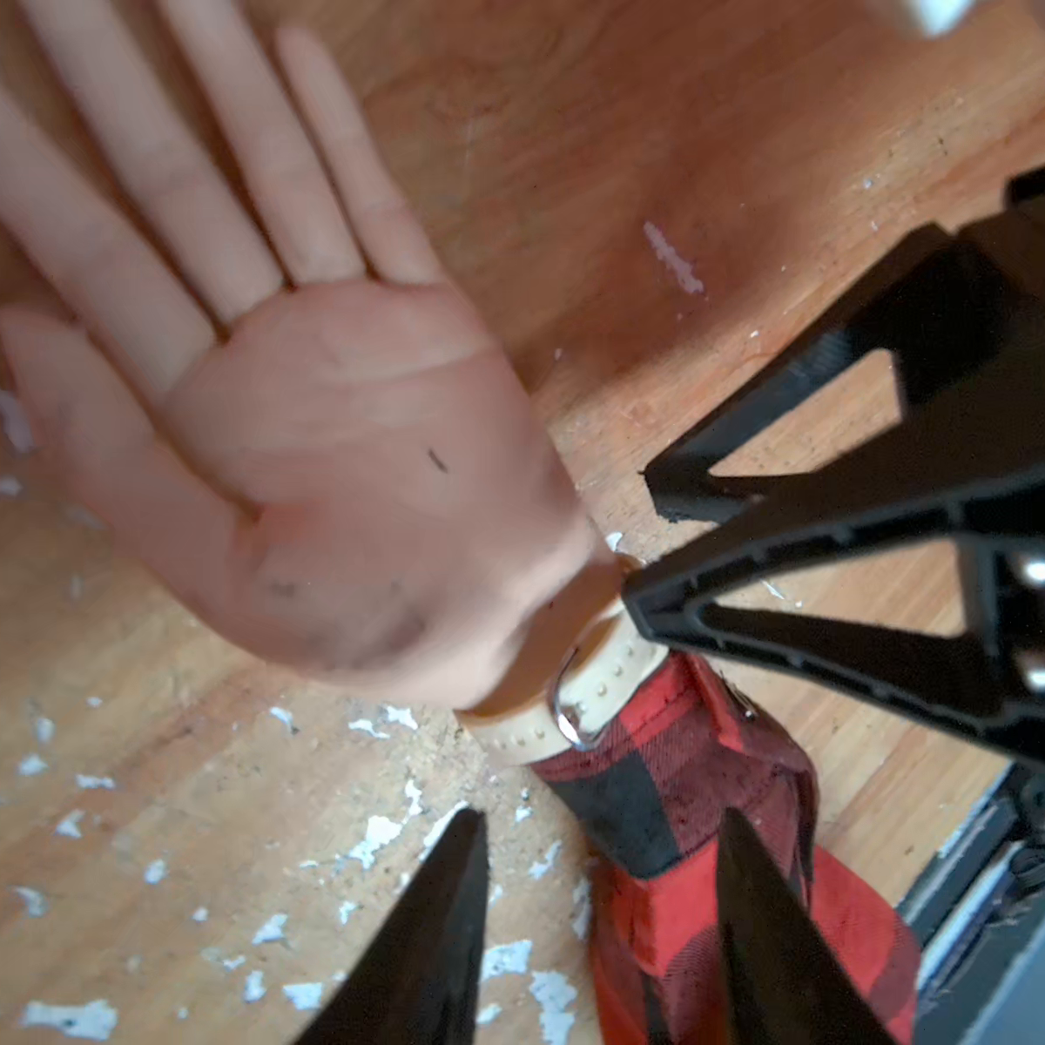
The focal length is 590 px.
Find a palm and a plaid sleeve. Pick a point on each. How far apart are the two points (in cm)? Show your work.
Palm: at (321, 466), depth ~ 12.4 cm
Plaid sleeve: at (687, 759), depth ~ 15.3 cm
Difference across the image ~ 10.8 cm
Depth difference = 15.3 - 12.4 = 2.9 cm
Total distance = sqrt(difference across the image**2 + depth difference**2) = sqrt(10.8**2 + 2.9**2) = 11.2 cm
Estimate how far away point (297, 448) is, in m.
0.12
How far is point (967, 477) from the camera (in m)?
0.08
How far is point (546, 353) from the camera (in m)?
0.18
